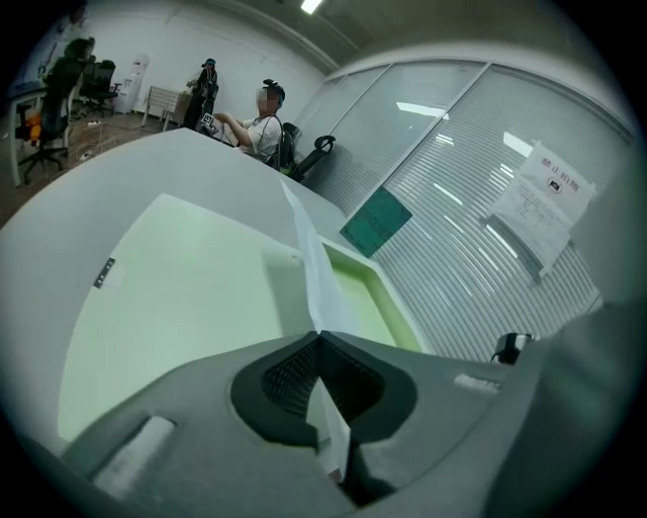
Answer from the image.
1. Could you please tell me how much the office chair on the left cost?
I'm sorry, but I can't tell its price from the photo.
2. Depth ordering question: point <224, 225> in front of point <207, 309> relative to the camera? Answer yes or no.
no
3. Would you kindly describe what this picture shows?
It is a fisheye view of a gripper holding a thin white sheet over a table with a pale green surface, with a seated person, office chairs and a glass partition with blinds in the background.
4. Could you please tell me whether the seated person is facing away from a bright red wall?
No, the wall is white.
